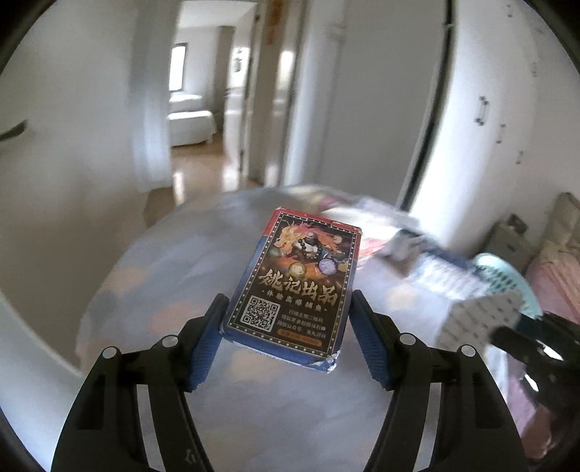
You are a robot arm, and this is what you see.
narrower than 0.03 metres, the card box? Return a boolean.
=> False
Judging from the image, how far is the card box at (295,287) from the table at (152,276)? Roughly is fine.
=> 0.21 metres.
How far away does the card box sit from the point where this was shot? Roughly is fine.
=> 0.11 metres.
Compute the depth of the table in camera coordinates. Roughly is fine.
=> 0.23 metres.
